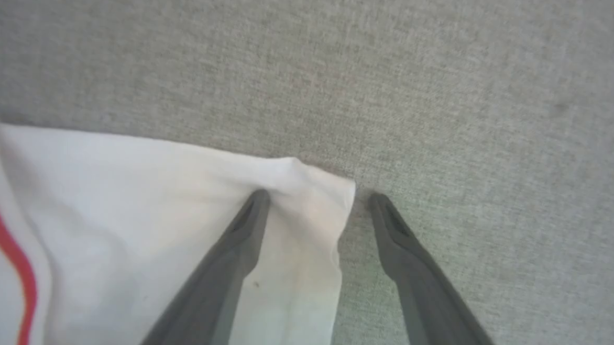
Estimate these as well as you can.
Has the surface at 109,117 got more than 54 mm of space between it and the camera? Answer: Yes
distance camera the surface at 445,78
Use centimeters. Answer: 11 cm
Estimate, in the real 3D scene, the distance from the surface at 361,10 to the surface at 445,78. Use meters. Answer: 0.04 m
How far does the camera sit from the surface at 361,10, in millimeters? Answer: 102 mm
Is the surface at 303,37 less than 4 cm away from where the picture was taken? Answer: No
